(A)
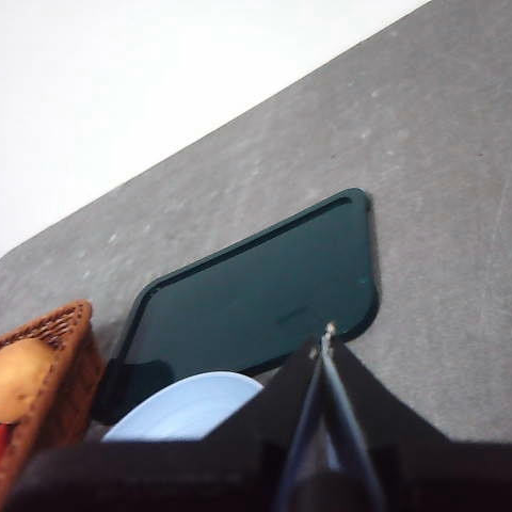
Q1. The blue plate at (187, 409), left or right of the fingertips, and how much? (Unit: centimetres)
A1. left by 9.1 cm

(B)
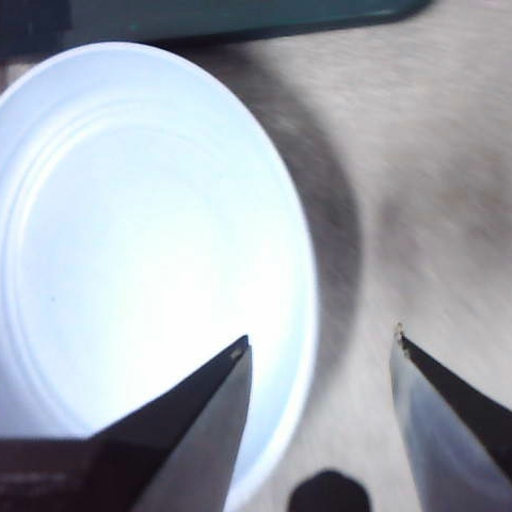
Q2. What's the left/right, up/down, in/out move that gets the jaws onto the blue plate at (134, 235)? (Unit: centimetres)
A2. left by 8.6 cm, up by 0.1 cm and forward by 10.3 cm

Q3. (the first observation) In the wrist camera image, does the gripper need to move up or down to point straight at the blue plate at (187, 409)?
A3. down

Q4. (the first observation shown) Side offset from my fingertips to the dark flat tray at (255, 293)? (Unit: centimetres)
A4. left by 5.5 cm

